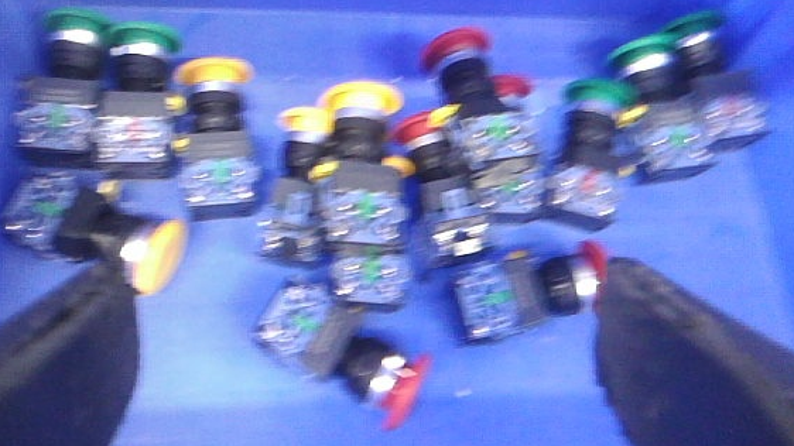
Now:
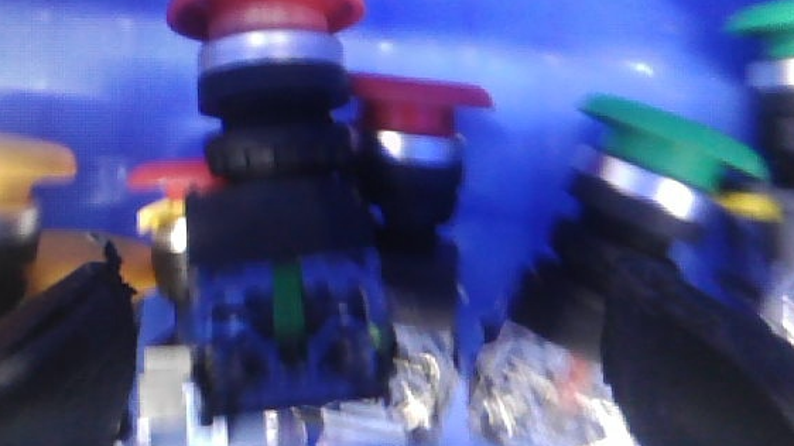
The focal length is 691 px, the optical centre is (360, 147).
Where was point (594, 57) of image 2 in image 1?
[557, 81]
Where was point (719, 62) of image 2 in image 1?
[604, 80]
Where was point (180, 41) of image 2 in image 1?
[388, 86]
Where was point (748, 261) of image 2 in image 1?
[635, 140]
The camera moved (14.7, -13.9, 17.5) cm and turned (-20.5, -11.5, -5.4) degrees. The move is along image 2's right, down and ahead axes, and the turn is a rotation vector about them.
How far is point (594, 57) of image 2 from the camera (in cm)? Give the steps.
Match in image 1: (557, 81)
Lens distortion: small
Without the rotation = (557, 81) rotated by (20.5, 11.5, 5.4) degrees = (771, -178)
Parallax in y = -178 − 57 = -235 px
Pixels from centre = -178 − 147 = -325 px
Depth = (focal length × move down − pixels from centre × move ahead) ÷ parallax = (691 × (-13.9) − (-325) × 17.5) ÷ (-235) = (-9604.9 − (-5687.5)) ÷ (-235) = -3917.4 ÷ (-235) = 16.7 cm
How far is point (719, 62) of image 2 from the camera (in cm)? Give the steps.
Match in image 1: (604, 80)
Lens distortion: small
Without the rotation = (604, 80) rotated by (20.5, 11.5, 5.4) degrees = (833, -176)
Parallax in y = -176 − 62 = -238 px
Pixels from centre = -176 − 147 = -323 px
Depth = (focal length × move down − pixels from centre × move ahead) ÷ parallax = (691 × (-13.9) − (-323) × 17.5) ÷ (-238) = (-9604.9 − (-5652.5)) ÷ (-238) = -3952.4 ÷ (-238) = 16.6 cm
